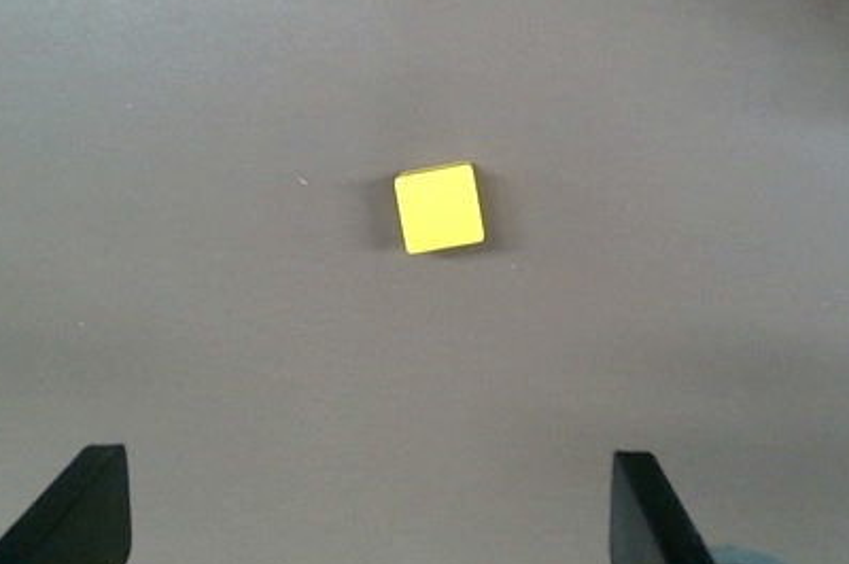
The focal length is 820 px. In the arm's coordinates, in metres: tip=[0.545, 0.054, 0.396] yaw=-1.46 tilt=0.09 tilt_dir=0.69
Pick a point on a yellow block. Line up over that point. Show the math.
Yellow block: pixel (438, 196)
Spot straight below the gripper: (436, 242)
Error right in the picture ~ 0.001 m
Error up in the picture ~ 0.029 m
Picture right, in the arm's axes = (cos(yaw), sin(yaw)) = (cos(-1.46), sin(-1.46)) = (0.111, -0.994)
Picture up, in the arm's axes = (-sin(yaw), cos(yaw)) = (0.994, 0.111)
Move = error right * picture right + error up * picture up = 0.001 * (0.111, -0.994) + 0.029 * (0.994, 0.111) = (0.029, 0.002) m
Goal = tip + move = (0.545, 0.054) + (0.029, 0.002) = (0.574, 0.056) m
Distance to move = sqrt(0.029**2 + 0.002**2) = 0.029 m
Lined up before moving (within 0.02 m)? 0.029 >= 0.02, so no
